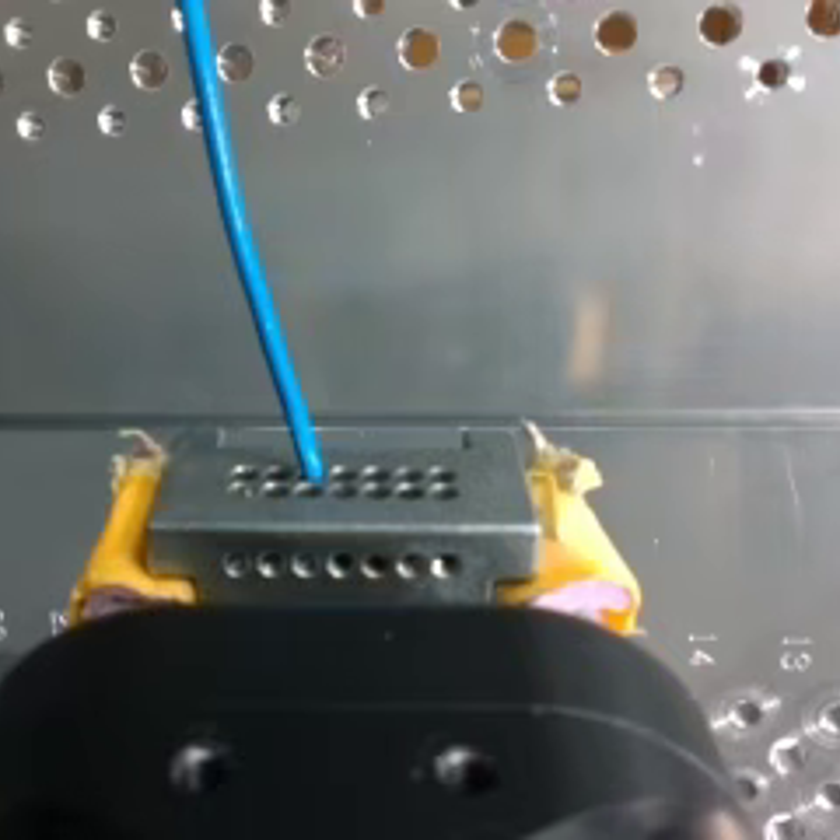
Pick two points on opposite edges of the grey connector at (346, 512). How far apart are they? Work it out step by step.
True size ≈ 4.4 cm
Opposite edges: (155, 512), (533, 512)
Apparent size = 533 - 155 = 378 px
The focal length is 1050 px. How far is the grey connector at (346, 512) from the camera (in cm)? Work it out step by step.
Depth = focal length * true size / apparent size = 1050 * 4.4 / 378 = 12.2 cm
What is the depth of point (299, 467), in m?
0.129
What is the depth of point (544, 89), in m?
0.217
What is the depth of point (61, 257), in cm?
25.0
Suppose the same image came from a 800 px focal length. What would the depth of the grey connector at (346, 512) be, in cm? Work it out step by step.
Depth = focal length * true size / apparent size = 800 * 4.4 / 378 = 9.3 cm
